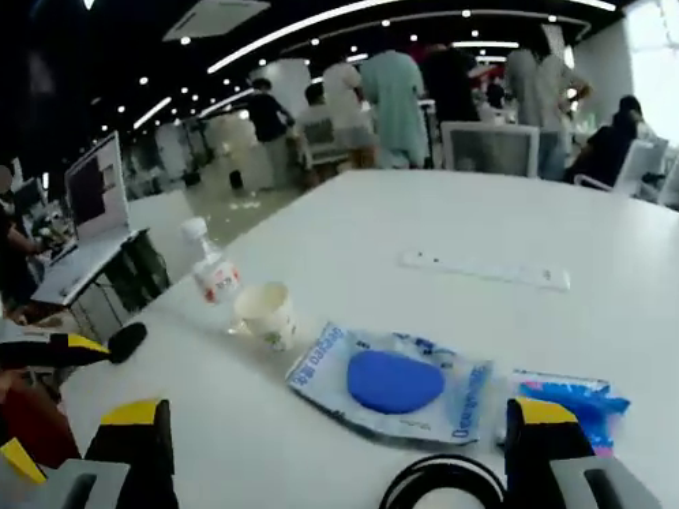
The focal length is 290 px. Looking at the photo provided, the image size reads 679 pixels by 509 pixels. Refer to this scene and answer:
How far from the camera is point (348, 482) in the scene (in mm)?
193

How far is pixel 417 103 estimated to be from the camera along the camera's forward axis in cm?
176.5

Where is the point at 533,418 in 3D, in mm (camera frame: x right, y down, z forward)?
(64, 51, 67)

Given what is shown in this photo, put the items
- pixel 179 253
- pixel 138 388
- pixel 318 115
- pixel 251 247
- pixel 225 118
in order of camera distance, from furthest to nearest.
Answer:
pixel 225 118 > pixel 318 115 > pixel 179 253 > pixel 251 247 > pixel 138 388

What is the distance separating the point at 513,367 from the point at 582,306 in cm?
17.3

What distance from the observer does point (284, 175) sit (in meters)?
3.675

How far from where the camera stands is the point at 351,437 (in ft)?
0.773

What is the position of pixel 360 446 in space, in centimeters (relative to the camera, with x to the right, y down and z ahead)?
(2.0, 17.7, 22.4)

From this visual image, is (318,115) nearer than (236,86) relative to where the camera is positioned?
Yes

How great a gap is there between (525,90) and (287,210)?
164.8 centimetres

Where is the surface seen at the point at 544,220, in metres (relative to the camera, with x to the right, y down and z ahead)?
(0.467, -0.088, 0.538)

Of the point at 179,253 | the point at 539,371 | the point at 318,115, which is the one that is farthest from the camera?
the point at 318,115

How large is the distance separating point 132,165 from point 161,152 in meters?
0.565

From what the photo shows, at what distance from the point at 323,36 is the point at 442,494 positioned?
17.865ft

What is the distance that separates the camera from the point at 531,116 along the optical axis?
4.465 feet

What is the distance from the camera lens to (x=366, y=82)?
1764 mm

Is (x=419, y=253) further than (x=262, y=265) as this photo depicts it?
No

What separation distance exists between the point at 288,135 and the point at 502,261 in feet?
11.201

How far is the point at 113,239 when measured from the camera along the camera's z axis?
0.524 m

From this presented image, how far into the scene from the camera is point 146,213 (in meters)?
1.655

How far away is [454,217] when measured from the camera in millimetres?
613

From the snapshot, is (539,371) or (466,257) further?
(466,257)

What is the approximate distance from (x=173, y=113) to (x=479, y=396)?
577.8 centimetres
